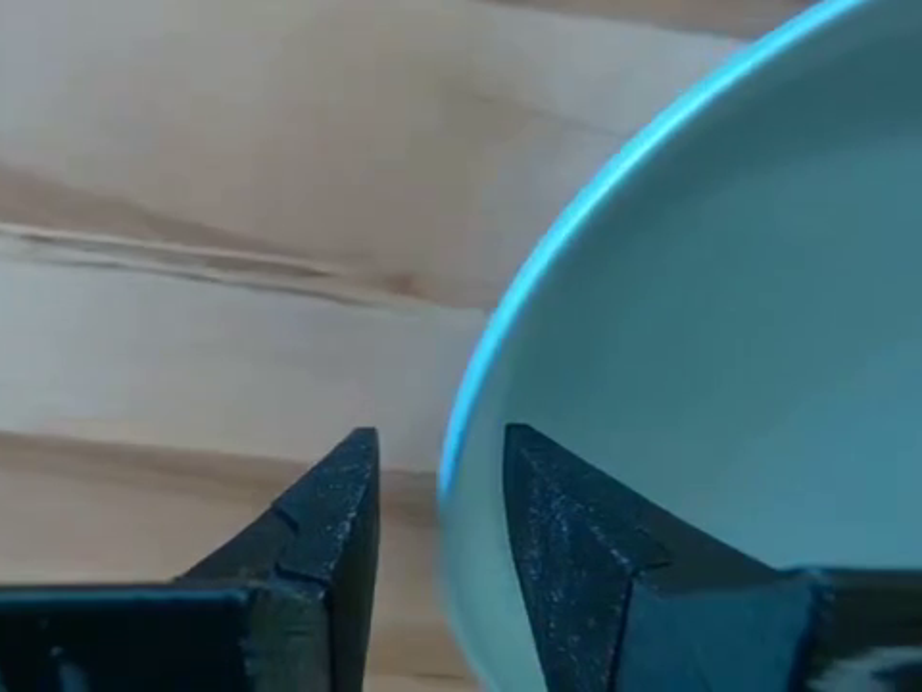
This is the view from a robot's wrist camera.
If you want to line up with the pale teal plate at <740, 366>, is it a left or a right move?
right

